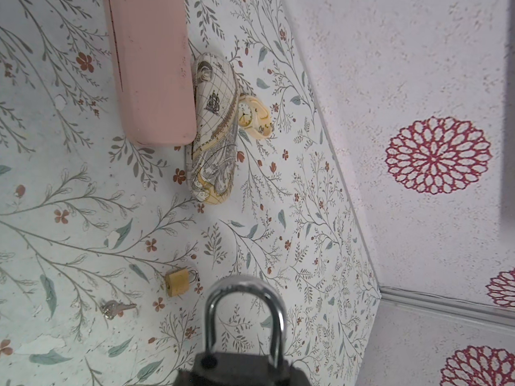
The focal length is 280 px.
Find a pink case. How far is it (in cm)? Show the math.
Location: (144, 6)
Endpoints: (113, 67), (190, 58)
Size in pixels = sqrt((190 - 113)^2 + (67 - 58)^2) = 78 px
Actual size: about 7.4 cm
Distance from the camera = focal length * actual size / size in pixels = 280 * 7.4 / 78 = 26.6 cm
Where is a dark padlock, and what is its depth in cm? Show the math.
Location: (240, 383)
Endpoints: (194, 362), (287, 362)
Size in pixels = 287 - 194 = 93 px
Actual size: about 3.0 cm
Distance from the camera = focal length * actual size / size in pixels = 280 * 3.0 / 93 = 9.0 cm
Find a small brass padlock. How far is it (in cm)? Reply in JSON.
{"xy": [180, 278], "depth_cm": 31.4}
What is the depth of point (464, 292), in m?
0.739
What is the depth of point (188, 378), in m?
0.087
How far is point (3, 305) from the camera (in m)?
0.212
